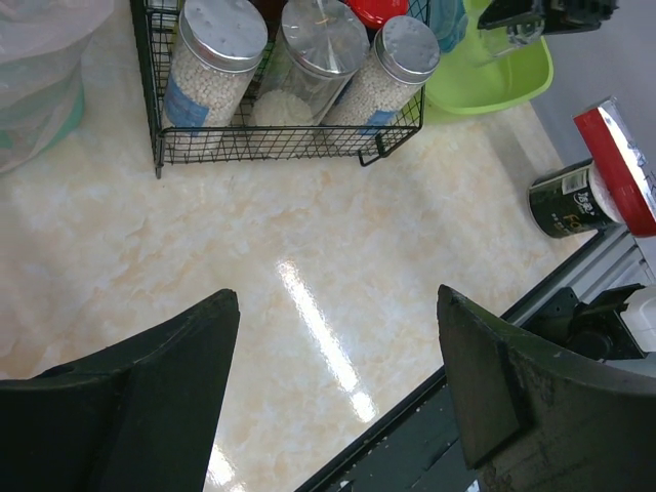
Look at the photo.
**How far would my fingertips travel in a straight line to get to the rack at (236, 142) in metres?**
I estimate 0.334 m.

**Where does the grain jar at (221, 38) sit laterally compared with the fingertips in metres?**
It comes to 0.076 m left.

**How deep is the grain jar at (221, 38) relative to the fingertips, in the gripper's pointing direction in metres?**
Approx. 0.192 m.

